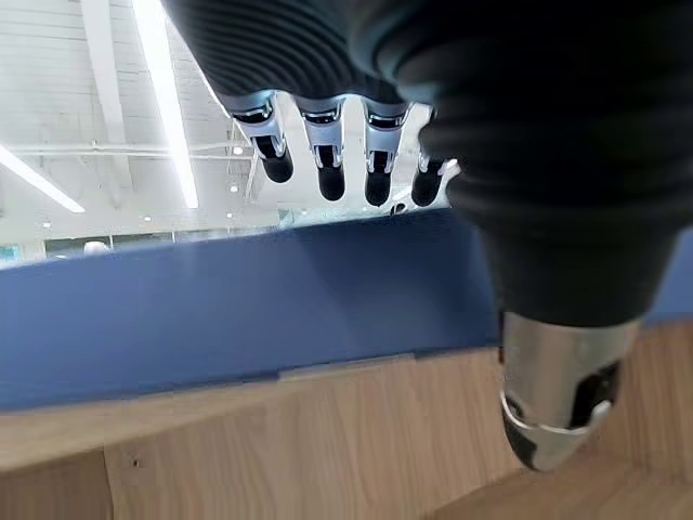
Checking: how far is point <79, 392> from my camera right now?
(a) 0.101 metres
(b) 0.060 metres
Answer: a
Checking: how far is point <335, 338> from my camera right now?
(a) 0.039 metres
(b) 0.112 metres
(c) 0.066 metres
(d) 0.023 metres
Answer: b
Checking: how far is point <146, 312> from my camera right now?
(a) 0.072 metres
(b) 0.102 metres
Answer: b
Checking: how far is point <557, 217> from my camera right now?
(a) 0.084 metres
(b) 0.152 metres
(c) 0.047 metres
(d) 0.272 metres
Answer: c
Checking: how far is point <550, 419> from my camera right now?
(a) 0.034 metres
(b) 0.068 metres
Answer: b
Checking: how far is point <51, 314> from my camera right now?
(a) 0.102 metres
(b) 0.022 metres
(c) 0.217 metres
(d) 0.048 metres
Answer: a
